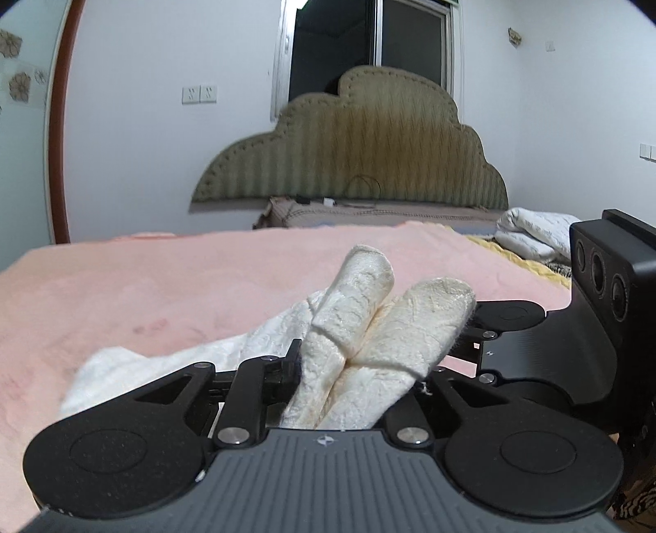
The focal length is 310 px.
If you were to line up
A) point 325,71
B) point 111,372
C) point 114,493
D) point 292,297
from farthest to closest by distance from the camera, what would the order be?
point 325,71 → point 292,297 → point 111,372 → point 114,493

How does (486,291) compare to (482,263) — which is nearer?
(486,291)

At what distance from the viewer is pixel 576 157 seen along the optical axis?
1286 mm

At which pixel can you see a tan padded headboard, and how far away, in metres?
(369, 156), 1.477 metres

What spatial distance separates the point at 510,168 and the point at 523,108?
465 mm

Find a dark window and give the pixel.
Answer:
(365, 47)

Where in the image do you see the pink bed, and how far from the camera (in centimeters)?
(164, 295), 42.5 centimeters

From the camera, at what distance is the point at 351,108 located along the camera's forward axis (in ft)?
4.45

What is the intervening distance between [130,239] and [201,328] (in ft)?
1.39

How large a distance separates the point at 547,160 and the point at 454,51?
90.5 cm

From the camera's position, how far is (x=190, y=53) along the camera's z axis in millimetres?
1053

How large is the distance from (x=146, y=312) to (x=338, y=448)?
40.6 cm

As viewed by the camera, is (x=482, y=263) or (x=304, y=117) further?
(x=304, y=117)

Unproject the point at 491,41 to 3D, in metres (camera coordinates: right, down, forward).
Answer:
(1.143, -1.627, 1.420)

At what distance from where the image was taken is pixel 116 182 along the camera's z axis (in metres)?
1.16

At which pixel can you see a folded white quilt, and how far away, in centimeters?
(529, 238), 88.5 centimeters

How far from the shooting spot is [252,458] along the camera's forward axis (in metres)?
0.05

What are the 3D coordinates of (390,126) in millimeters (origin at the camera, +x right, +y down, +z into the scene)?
(336, -782, 1448)

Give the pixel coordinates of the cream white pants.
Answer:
(369, 328)

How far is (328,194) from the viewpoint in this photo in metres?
1.50

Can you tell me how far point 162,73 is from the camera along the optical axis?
3.436ft

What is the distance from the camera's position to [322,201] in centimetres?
142.0
